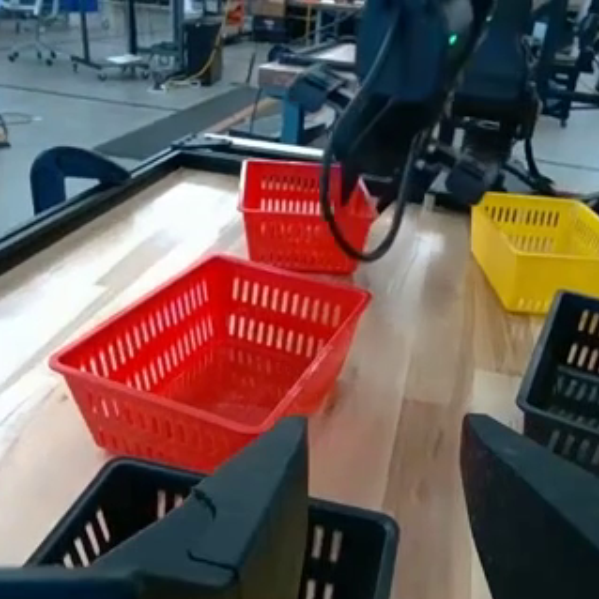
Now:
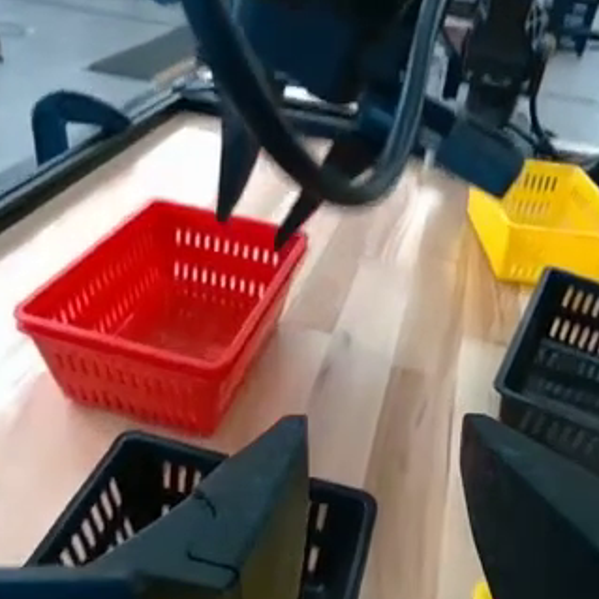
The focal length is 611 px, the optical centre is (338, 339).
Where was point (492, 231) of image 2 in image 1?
[498, 261]
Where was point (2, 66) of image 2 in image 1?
[9, 151]
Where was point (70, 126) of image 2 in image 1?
[68, 180]
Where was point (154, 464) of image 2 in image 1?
[147, 494]
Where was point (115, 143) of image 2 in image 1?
[114, 194]
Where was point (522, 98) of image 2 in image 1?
[517, 142]
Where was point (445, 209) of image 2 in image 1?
[448, 250]
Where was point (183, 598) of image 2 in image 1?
on the gripper
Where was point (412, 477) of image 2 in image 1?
[433, 510]
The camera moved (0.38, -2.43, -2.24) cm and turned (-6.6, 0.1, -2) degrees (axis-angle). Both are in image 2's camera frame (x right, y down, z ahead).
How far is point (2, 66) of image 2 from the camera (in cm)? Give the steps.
In image 1: (9, 151)
Lens distortion: small
With the camera's turn undone = (9, 151) rotated by (6.6, -0.1, 2) degrees = (1, 58)
Disparity in y = 58 - 66 = -8 px, too small to triangulate
Depth ≈ 353.8 cm
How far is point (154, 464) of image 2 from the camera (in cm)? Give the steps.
In image 1: (147, 494)
Lens distortion: small
With the camera's turn undone = (147, 494) rotated by (6.6, -0.1, 2) degrees = (146, 414)
Disparity in y = 414 - 464 = -50 px
Pixels from centre = 414 - 339 = 75 px
Depth = (focal length * move down - pixels from centre * move ahead) / disparity = (611 * (-2.43) - 75 * (-2.24)) / (-50) = (-1484.73 - (-168)) / (-50) = -1316.73 / (-50) = 26.3 cm
